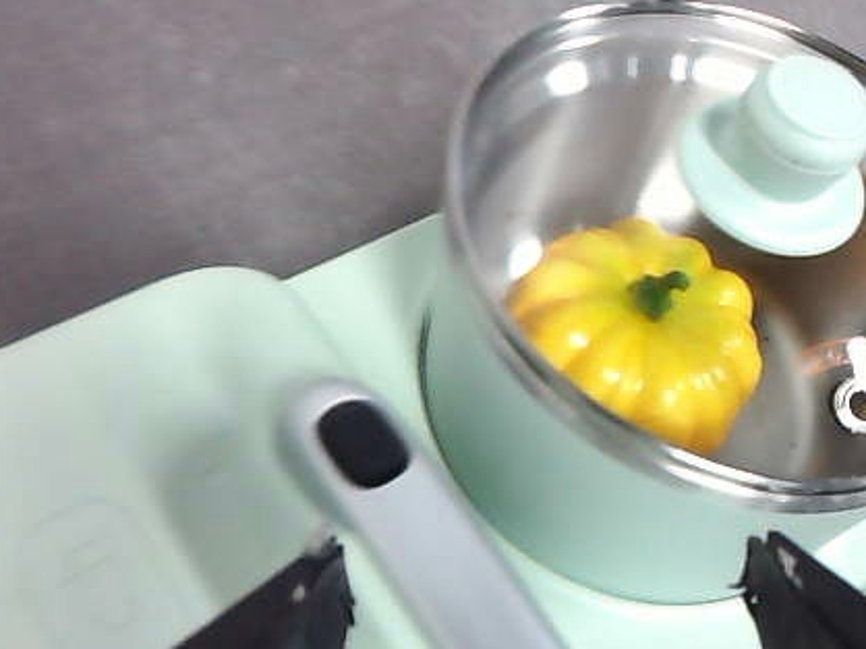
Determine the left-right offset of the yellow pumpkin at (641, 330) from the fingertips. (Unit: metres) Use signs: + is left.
-0.024
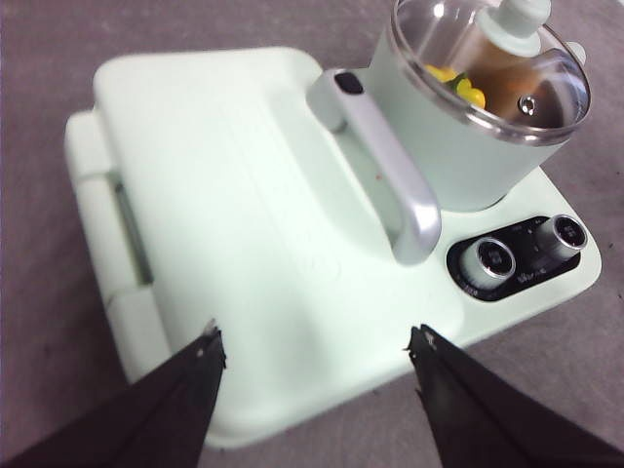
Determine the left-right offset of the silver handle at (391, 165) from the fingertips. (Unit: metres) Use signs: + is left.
-0.041
